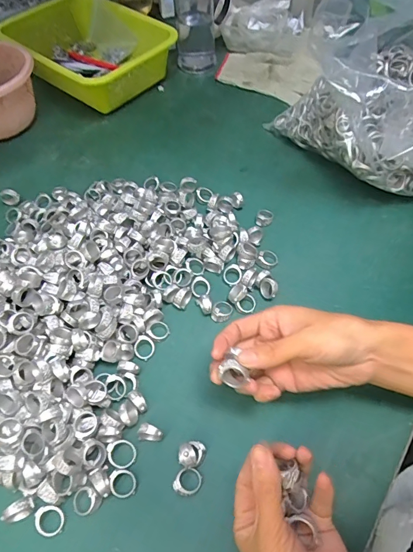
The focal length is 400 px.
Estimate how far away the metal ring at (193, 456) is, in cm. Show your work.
Edge pixels: (177, 453), (205, 453)
Actual size ≈ 2.3 cm
Size in pixels = 205 − 177 = 28 px
Distance from the camera = focal length × actual size ÷ size in pixels = 400 × 2.3 ÷ 28 = 32.9 cm
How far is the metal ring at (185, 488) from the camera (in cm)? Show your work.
Edge pixels: (172, 482), (202, 482)
Actual size ≈ 2.4 cm
Size in pixels = 202 − 172 = 30 px
Distance from the camera = focal length × actual size ÷ size in pixels = 400 × 2.4 ÷ 30 = 32.0 cm
